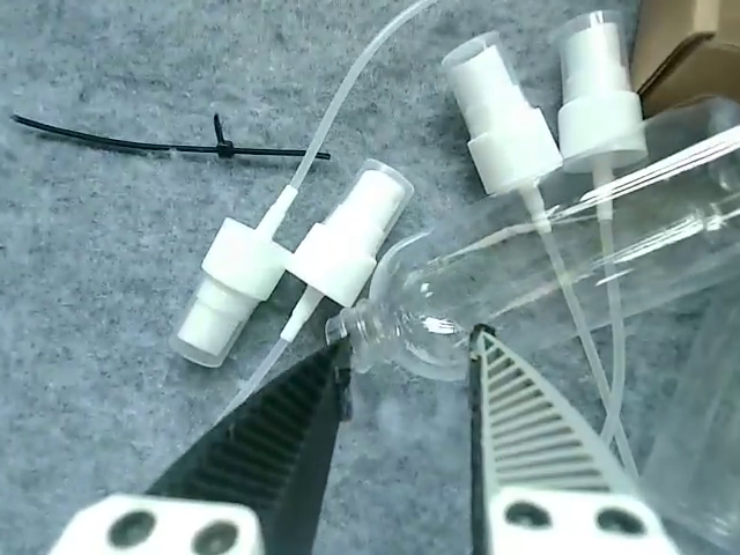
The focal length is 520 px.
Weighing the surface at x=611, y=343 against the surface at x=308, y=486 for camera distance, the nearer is the surface at x=308, y=486.
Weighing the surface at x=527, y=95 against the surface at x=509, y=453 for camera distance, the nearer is the surface at x=509, y=453.
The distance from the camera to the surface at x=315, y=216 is 169 millimeters.
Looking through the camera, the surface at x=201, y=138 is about 176 millimeters away.
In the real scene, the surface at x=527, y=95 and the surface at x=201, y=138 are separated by 107 millimeters, point to point.
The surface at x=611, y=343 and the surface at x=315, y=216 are 99 millimeters apart.
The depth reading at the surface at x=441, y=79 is 169 millimeters.
